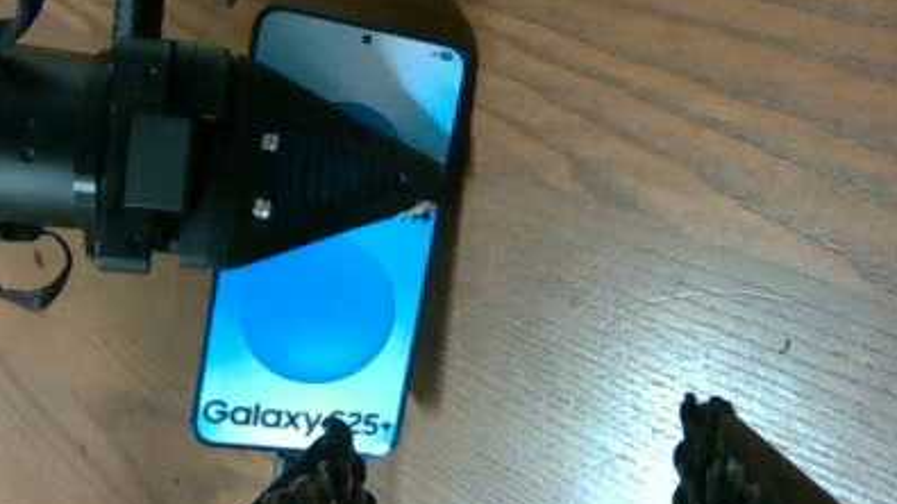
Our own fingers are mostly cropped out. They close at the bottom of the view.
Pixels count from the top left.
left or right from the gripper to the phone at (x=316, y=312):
left
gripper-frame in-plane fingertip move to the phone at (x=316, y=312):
67 mm to the left / 71 mm down
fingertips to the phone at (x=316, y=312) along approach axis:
155 mm
